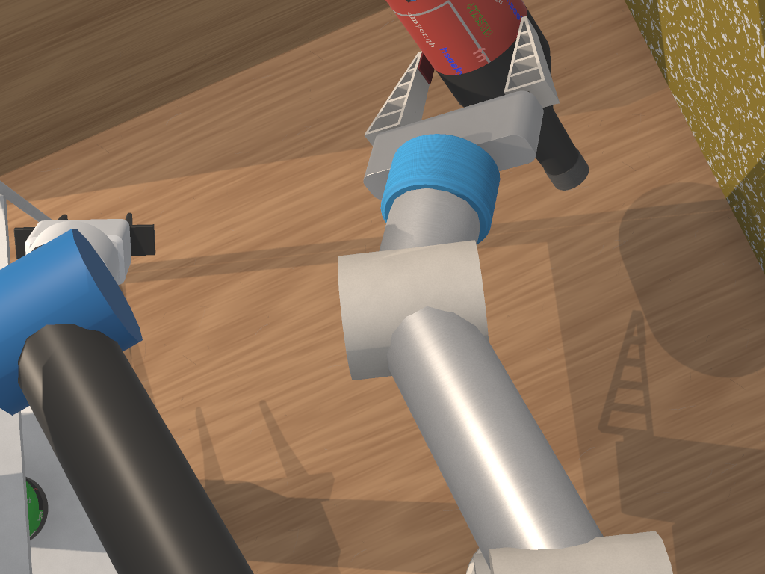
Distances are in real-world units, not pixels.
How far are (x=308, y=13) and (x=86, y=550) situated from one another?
64.8 centimetres

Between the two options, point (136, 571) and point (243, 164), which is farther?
point (243, 164)

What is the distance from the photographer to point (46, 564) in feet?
3.865

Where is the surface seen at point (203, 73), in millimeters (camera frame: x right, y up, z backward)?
(-211, 251, -1462)

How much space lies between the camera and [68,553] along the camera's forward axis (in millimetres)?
1179

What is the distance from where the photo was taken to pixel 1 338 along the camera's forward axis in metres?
0.679

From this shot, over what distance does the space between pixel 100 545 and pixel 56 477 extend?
7.8 centimetres

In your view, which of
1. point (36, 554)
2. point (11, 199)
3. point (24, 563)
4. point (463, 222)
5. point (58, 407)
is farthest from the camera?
point (36, 554)

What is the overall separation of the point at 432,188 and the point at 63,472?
0.611 metres

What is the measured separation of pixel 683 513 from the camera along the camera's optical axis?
1.163m

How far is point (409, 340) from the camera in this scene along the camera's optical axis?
679 millimetres

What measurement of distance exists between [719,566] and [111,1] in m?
0.792

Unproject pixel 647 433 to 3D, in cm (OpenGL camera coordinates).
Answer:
(25.1, -13.9, -117.8)

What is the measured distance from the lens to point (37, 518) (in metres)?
1.159

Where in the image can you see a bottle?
[483,65]

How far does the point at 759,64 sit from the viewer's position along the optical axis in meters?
0.996

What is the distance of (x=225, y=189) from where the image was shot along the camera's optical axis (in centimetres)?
124.2

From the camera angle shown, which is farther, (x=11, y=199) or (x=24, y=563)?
(x=11, y=199)
